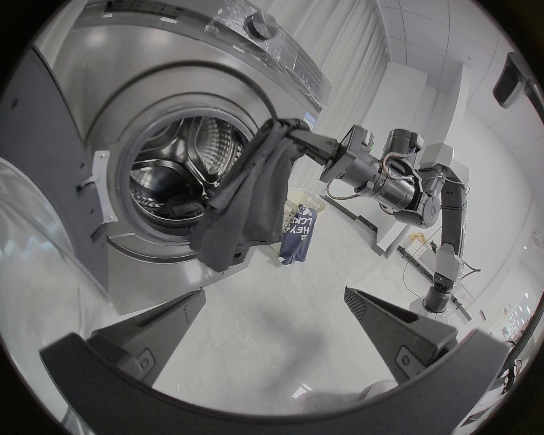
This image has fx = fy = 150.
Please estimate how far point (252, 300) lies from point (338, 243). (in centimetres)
About 110.6 centimetres, straight-line.

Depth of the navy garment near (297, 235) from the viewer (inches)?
Approximately 29.9 inches.

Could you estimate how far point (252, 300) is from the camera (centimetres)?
59.3 centimetres from the camera.

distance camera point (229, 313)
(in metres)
I'd say 0.505 metres.

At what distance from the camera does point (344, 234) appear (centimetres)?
163.4 centimetres from the camera.

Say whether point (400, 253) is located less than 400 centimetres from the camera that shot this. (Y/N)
Y

